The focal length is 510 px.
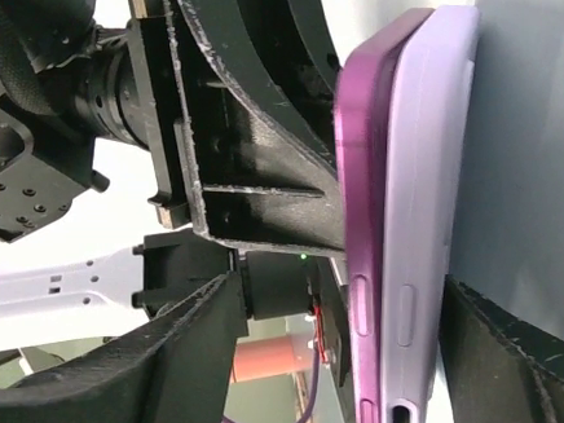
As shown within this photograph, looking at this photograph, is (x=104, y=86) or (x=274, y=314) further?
(x=274, y=314)

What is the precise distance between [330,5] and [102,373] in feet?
0.945

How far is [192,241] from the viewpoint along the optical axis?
0.434 metres

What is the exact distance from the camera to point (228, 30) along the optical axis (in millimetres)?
178

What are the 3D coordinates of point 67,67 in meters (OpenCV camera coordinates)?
(-0.099, -0.067, 0.249)

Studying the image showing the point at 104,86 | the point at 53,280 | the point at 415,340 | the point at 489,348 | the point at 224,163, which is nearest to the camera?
the point at 489,348

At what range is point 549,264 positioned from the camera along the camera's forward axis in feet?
0.381

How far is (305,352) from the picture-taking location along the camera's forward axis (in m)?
0.720

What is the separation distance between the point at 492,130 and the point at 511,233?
2.9 cm

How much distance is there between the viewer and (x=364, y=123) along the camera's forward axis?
10.4 centimetres

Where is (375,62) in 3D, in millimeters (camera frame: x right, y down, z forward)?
(20, -32, 108)

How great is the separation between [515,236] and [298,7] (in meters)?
0.127

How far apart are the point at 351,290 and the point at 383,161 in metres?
0.034

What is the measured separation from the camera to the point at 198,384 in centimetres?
11.1

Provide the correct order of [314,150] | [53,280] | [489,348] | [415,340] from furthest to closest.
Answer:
1. [53,280]
2. [314,150]
3. [415,340]
4. [489,348]

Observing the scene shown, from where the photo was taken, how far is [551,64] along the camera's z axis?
107 millimetres

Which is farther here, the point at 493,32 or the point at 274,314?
the point at 274,314

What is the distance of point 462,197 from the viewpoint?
0.161m

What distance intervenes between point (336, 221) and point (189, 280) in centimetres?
26.3

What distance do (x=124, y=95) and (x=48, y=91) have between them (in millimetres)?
53

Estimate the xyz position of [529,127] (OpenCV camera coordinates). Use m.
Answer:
(0.061, -0.021, 0.118)

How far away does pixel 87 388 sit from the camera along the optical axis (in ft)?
0.235

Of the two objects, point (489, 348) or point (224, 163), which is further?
point (224, 163)
